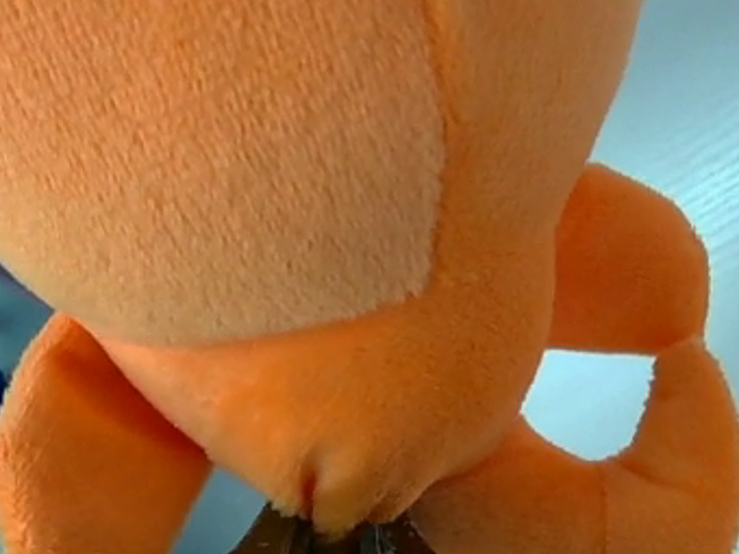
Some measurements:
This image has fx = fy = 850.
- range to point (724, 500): 13 cm
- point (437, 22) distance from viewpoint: 9 cm
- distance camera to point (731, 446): 14 cm
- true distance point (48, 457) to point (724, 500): 10 cm
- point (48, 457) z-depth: 12 cm
